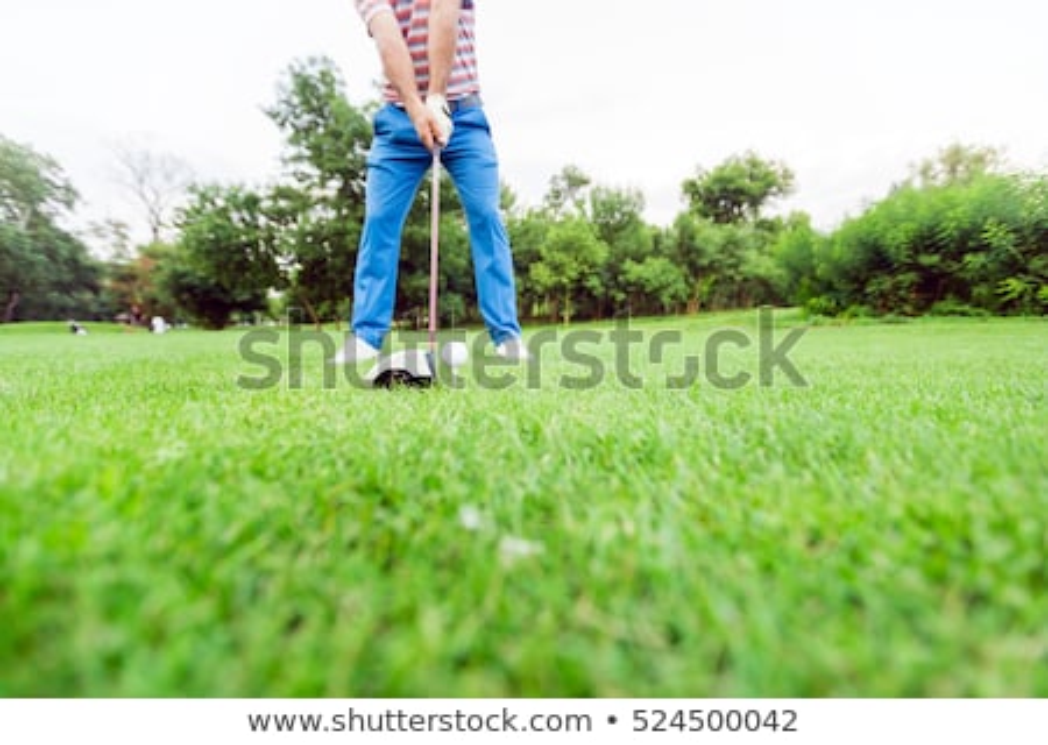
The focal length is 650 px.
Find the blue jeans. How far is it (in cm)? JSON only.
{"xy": [397, 203], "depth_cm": 245.0}
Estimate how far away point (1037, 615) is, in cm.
78.0
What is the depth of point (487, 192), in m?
2.508
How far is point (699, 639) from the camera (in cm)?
77.4
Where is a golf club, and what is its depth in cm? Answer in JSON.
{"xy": [418, 359], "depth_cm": 212.6}
